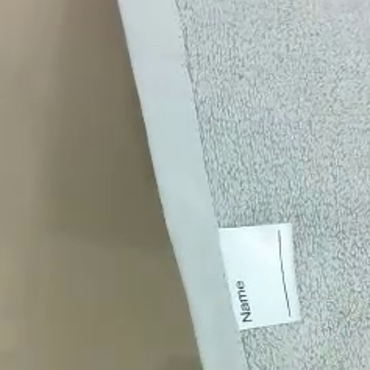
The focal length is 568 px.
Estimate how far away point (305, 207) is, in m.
0.21
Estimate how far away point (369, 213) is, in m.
0.22
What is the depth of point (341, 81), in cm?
20.4
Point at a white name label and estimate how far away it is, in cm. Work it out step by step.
Location: (256, 273)
Opposite edges: (255, 225), (264, 326)
Span in the image = √((264 - 255)² + (326 - 225)²) = 101 px
Physical span ≈ 3.9 cm
Depth = focal length × physical span / span in the image = 568 × 3.9 / 101 = 21.9 cm
